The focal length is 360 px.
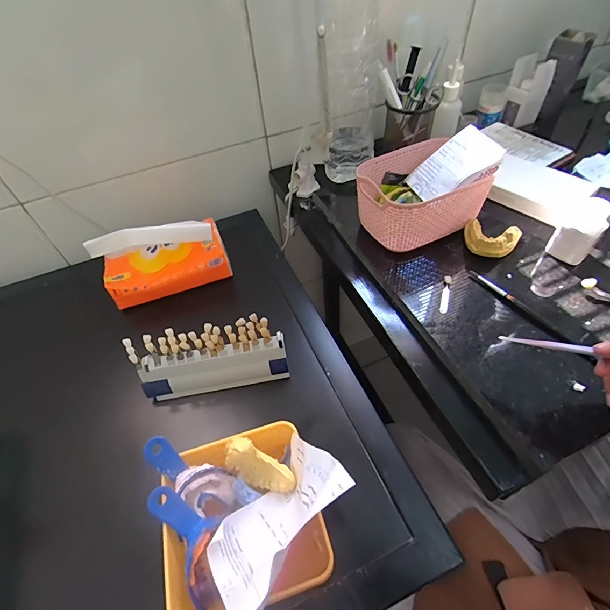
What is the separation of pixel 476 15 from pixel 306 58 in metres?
0.540

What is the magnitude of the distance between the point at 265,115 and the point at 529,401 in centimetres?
58.0

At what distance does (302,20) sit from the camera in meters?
0.461

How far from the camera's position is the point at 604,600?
1.286ft

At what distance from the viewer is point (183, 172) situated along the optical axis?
0.728 meters

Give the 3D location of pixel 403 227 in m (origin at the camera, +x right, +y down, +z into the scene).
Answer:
(0.122, -0.096, 0.444)

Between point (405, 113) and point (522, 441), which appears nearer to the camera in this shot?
point (522, 441)

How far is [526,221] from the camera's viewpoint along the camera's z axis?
1.731 feet

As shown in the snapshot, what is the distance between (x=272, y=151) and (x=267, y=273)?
10.07 inches

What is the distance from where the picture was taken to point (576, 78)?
0.844 metres

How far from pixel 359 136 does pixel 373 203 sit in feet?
0.839

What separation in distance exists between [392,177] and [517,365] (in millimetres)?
308

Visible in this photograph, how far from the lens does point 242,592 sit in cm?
27.3

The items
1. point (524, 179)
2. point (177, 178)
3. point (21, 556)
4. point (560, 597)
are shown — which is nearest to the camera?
point (560, 597)

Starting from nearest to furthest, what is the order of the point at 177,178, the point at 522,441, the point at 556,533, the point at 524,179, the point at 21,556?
1. the point at 522,441
2. the point at 21,556
3. the point at 556,533
4. the point at 524,179
5. the point at 177,178

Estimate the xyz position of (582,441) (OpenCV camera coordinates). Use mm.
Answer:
(248, 122, 321)

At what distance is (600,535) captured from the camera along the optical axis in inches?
17.87

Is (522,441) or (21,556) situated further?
(21,556)

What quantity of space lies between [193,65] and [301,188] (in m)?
0.274

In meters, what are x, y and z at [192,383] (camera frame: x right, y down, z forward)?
(-0.139, 0.097, 0.444)

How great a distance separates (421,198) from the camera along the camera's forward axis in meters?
0.501

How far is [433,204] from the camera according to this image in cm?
42.6

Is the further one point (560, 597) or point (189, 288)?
point (189, 288)
